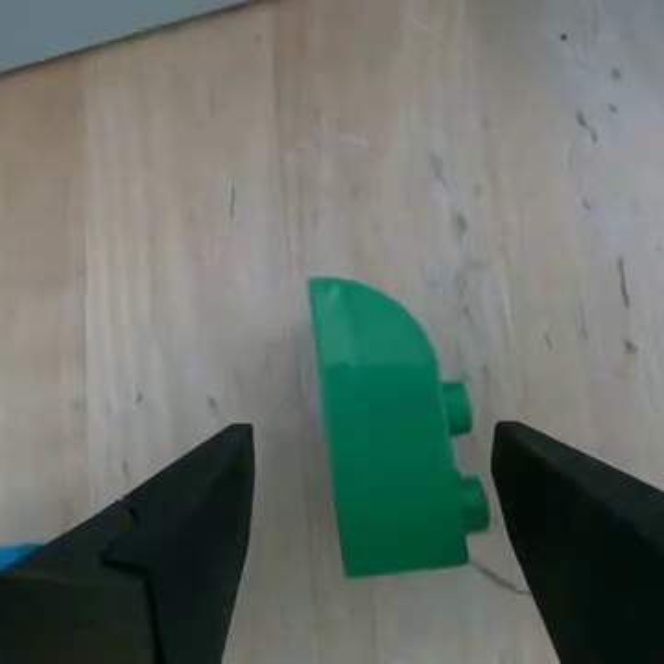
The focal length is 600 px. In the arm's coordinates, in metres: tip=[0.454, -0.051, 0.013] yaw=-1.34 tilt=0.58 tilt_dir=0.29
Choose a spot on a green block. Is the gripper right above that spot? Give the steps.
Green block: at (410, 508)
Where the gripper would land: (369, 441)
Offset right in the picture ~ 0.006 m
Offset up in the picture ~ -0.012 m
Picture right, in the arm's axes = (cos(yaw), sin(yaw)) = (cos(-1.34), sin(-1.34)) = (0.229, -0.973)
Picture up, in the arm's axes = (-sin(yaw), cos(yaw)) = (0.973, 0.229)
Move = offset right * picture right + offset up * picture up = 0.006 * (0.229, -0.973) + (-0.012) * (0.973, 0.229) = (-0.010, -0.009) m
New position = tip + move = (0.454, -0.051) + (-0.010, -0.009) = (0.444, -0.060) m
Length of the move = sqrt((-0.010)**2 + (-0.009)**2) = 0.013 m
Lined up (within 0.02 m)? 0.013 < 0.02, so yes
